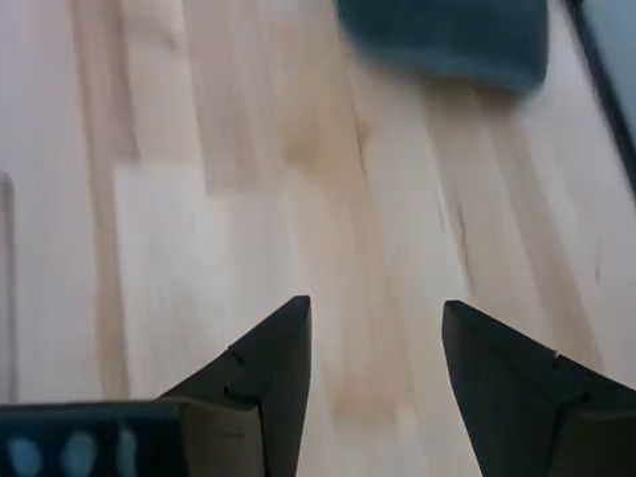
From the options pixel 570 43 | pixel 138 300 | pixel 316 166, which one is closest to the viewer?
pixel 138 300

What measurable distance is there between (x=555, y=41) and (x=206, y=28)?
0.244 meters

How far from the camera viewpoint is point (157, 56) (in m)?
0.242

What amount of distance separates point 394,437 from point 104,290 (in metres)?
0.155

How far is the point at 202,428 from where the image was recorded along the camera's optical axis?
0.042 m

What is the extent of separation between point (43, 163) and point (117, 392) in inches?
4.57

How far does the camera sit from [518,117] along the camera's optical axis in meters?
0.276

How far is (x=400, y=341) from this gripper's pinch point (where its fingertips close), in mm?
121

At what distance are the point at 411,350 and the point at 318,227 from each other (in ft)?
0.267

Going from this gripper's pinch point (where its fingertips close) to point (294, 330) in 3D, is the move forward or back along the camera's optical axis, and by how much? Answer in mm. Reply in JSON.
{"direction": "back", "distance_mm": 23}

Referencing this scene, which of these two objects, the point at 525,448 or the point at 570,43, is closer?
the point at 525,448

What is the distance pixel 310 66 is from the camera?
0.258 m

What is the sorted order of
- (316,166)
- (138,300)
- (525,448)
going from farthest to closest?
1. (316,166)
2. (138,300)
3. (525,448)

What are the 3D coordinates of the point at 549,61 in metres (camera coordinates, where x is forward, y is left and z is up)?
(0.295, -0.165, 0.126)

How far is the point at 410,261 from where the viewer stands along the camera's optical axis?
0.235 metres

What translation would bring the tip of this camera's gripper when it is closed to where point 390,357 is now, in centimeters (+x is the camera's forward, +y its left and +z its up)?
(11.0, -2.0, -4.1)

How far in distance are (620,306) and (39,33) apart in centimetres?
36.5

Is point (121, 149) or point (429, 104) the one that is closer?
point (121, 149)

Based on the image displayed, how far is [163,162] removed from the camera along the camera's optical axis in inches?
8.91

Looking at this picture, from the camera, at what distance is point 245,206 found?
228 millimetres

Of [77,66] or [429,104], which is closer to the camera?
[77,66]

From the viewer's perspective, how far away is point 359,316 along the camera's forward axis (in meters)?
0.222

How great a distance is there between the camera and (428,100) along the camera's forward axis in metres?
0.267

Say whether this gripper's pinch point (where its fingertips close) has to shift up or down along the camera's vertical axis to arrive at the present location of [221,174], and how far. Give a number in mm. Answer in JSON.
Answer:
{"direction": "up", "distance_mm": 54}

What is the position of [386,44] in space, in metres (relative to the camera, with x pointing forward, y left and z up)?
(0.250, -0.040, 0.114)

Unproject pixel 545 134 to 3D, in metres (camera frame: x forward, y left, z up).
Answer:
(0.277, -0.152, 0.069)
